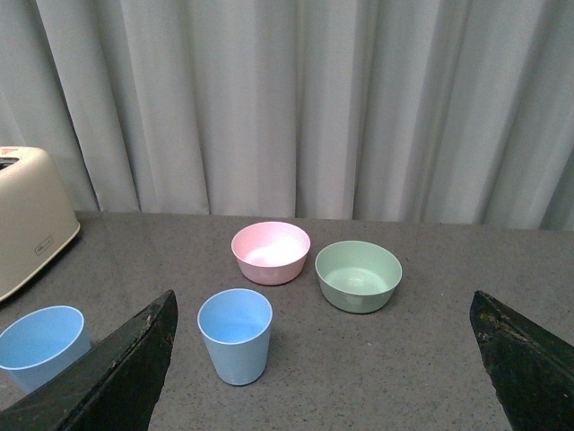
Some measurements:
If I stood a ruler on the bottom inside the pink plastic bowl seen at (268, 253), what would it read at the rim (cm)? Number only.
4.2
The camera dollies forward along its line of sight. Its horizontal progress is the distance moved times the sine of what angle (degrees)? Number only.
60
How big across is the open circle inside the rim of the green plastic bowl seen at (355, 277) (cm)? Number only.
11.5
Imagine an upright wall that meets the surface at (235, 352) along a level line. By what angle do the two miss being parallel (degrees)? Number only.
8
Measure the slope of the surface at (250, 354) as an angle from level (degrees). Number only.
83
